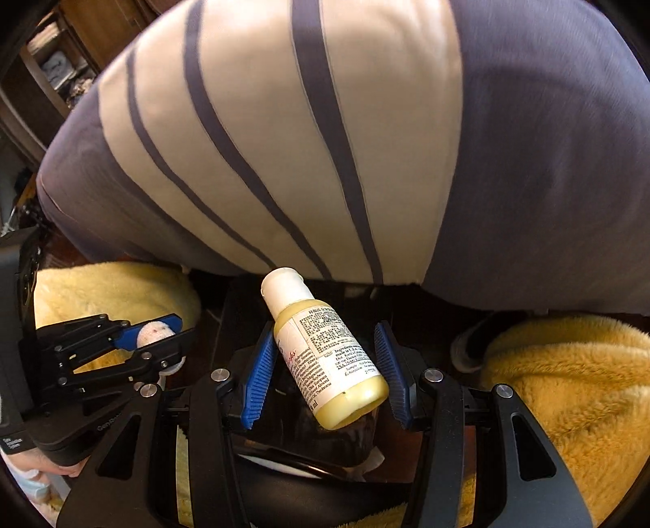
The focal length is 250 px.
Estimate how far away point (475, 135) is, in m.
0.064
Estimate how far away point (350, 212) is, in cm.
13.2
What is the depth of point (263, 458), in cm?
23.9
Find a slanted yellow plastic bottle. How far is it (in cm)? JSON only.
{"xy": [329, 358], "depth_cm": 8.6}
